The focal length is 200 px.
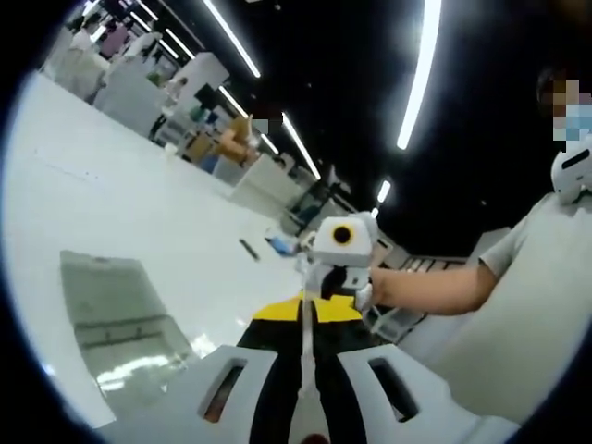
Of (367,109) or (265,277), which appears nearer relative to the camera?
(265,277)

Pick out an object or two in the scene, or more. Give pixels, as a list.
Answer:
- white table (119,194)

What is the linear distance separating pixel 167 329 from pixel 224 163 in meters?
1.451

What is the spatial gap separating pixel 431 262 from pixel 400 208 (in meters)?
1.732

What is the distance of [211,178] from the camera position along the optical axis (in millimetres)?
1255

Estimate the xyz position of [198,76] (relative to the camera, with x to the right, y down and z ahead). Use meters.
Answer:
(-2.509, -3.290, 3.274)

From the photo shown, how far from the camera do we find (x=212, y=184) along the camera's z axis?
45.43 inches

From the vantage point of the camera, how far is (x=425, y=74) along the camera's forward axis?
4.206 feet

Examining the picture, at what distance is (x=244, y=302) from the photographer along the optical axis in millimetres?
454

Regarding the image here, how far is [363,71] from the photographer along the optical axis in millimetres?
2323

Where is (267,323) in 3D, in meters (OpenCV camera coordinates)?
(-0.017, 0.050, 0.080)

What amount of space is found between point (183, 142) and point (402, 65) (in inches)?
138.41

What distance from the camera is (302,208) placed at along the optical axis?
2.265 m

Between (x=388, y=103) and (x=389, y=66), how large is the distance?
687 mm

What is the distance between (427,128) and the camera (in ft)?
7.697

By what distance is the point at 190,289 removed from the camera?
1.116 feet

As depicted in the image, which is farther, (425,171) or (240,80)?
(240,80)

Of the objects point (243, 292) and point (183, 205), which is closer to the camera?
point (243, 292)
